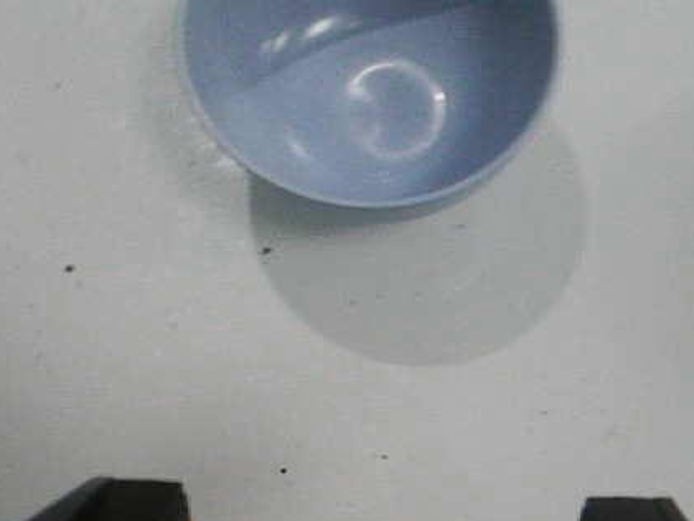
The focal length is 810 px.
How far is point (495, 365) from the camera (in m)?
0.31
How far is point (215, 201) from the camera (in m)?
0.33
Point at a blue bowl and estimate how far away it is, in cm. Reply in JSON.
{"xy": [353, 103], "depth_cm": 34.2}
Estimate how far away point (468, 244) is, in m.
0.33
